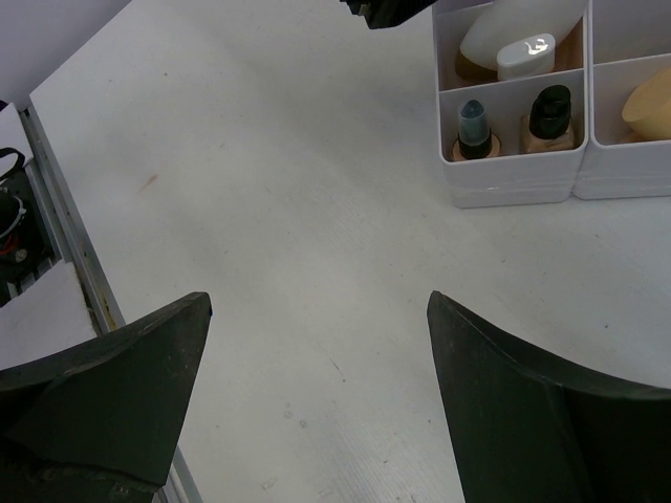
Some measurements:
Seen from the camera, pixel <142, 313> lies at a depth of 0.435 m.
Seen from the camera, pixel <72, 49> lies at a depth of 0.741 m.
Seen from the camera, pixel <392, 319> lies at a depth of 0.338 m.
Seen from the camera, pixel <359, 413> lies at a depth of 0.318 m.
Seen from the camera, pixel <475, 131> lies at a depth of 0.276 m.
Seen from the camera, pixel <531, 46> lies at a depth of 0.254 m.
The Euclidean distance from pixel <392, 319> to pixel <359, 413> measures 0.079 m.
